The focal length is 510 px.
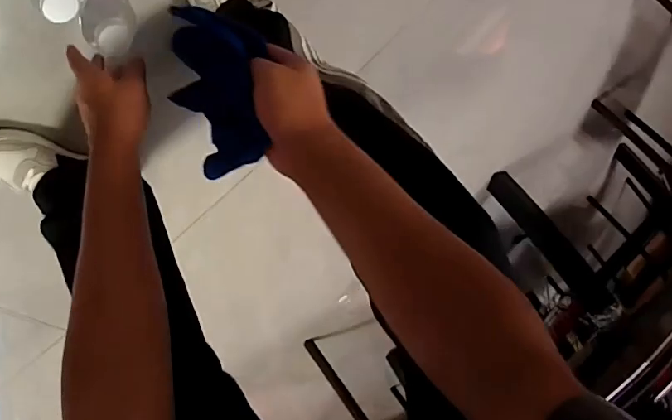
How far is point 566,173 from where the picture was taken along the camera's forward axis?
97.82 inches

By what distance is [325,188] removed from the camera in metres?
0.396

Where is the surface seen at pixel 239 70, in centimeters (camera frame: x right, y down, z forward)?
(-8.3, -12.3, 43.5)

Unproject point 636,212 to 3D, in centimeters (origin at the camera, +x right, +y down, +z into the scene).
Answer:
(160.3, 5.3, 232.0)

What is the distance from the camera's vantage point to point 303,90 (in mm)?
398

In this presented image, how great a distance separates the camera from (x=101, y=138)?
0.417 metres

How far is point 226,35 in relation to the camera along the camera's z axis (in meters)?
0.438

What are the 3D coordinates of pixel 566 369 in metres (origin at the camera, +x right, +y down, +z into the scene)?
(0.167, 0.108, 0.316)

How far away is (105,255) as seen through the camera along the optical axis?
14.59 inches

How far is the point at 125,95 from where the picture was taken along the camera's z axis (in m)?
0.433

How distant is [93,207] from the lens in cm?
39.3

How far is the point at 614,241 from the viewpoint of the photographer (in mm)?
2661
